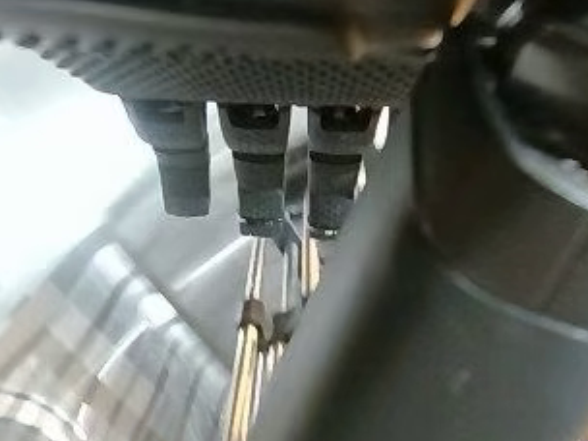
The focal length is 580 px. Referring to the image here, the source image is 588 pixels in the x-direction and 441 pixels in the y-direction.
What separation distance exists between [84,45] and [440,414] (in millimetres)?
54

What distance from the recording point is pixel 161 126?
0.140 m

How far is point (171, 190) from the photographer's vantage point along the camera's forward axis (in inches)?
7.15

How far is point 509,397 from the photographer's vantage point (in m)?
0.053

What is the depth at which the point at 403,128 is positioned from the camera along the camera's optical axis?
0.057 m

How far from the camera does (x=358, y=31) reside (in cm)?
5.7

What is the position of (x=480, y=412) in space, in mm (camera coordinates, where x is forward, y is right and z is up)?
(53, 18, -18)

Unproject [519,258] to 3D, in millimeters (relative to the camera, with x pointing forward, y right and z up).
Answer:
(49, 19, -3)

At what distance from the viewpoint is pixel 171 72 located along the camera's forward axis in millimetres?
75

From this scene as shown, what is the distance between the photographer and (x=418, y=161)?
0.053 m

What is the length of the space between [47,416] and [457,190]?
0.332m

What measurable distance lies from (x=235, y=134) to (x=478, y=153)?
97mm

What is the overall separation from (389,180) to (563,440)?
3.1 cm

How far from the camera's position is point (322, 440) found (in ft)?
0.193

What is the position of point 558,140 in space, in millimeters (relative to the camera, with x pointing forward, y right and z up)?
(51, 23, 7)

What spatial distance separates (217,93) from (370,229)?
0.115 feet

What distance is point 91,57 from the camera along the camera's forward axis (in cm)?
7.1
